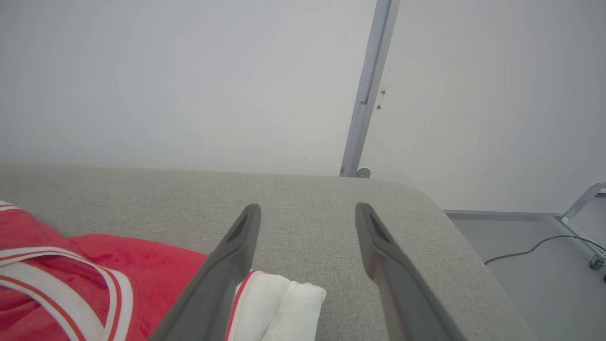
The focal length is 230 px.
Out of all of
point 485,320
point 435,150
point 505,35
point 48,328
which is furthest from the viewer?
point 435,150

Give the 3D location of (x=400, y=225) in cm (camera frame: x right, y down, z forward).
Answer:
(15.3, 8.4, 36.0)

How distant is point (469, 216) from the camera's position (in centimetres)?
87.4

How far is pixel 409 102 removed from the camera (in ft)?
1.963

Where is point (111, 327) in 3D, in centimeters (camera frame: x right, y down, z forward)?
(-14.6, 12.0, 17.1)

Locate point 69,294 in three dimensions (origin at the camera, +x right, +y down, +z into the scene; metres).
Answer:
(-0.199, 0.107, 0.190)

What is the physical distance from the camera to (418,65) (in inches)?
21.49

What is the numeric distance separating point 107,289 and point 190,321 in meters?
0.208

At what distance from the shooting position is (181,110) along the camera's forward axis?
51.5 cm

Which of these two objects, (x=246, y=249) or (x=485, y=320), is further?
(x=485, y=320)

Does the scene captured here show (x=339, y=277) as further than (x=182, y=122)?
No

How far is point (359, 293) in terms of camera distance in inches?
9.96

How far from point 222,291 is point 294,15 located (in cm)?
49.6

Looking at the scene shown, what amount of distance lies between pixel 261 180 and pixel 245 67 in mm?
245

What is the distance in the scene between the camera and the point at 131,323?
0.177 meters

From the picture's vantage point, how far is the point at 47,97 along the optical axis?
18.41 inches

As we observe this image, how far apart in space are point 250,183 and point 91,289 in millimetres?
244

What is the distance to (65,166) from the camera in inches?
15.72

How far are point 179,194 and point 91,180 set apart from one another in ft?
0.509

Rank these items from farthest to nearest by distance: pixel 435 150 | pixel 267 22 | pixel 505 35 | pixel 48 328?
pixel 435 150, pixel 505 35, pixel 267 22, pixel 48 328

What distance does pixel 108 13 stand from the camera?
0.403 metres

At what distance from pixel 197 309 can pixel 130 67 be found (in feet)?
1.844

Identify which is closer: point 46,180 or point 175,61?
point 46,180
